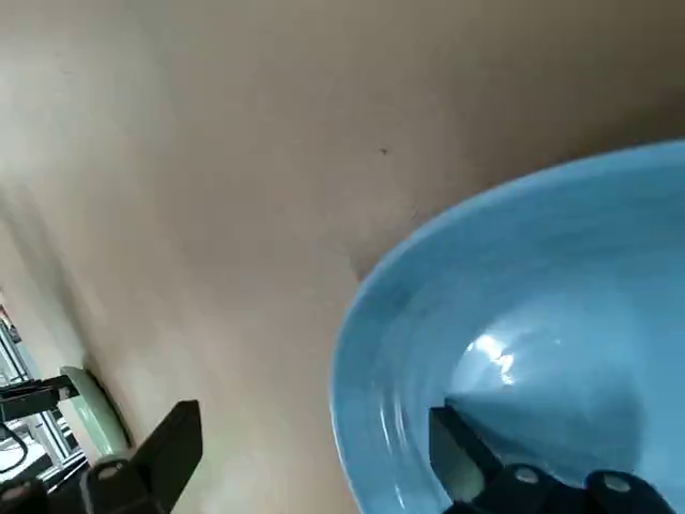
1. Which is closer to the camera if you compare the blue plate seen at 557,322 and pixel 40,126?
the blue plate seen at 557,322
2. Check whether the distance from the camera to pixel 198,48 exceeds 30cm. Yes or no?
no
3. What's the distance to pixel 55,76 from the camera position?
27.6cm
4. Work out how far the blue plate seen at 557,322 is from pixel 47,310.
81.7cm
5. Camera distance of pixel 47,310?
69.7cm
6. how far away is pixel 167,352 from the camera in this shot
33.2cm
